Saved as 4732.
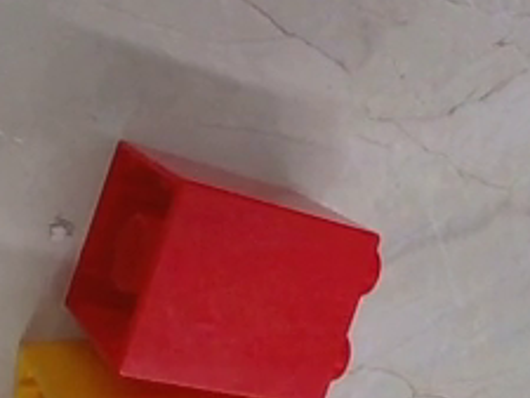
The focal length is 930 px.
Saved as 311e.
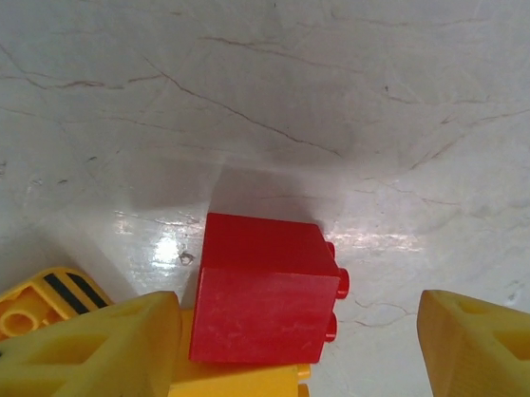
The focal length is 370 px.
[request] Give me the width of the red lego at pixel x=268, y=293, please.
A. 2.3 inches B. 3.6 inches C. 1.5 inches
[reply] C
